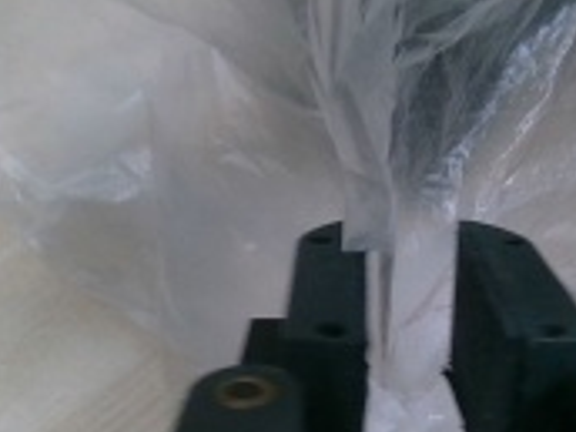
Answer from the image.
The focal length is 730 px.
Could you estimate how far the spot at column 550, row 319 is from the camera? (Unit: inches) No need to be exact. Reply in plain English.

Looking through the camera, the spot at column 550, row 319 is about 3 in away.

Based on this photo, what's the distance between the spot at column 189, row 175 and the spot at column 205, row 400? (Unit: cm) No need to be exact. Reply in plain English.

Between the spot at column 189, row 175 and the spot at column 205, row 400, the distance is 10 cm.

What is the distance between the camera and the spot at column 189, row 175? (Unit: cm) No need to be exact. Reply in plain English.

From the viewpoint of this photo, the spot at column 189, row 175 is 17 cm away.

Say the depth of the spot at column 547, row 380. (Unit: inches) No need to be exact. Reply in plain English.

From the viewpoint of this photo, the spot at column 547, row 380 is 3 in away.

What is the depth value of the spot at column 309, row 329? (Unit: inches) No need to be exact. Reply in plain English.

In this image, the depth of the spot at column 309, row 329 is roughly 3 in.

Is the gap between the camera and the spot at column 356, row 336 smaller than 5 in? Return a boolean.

True

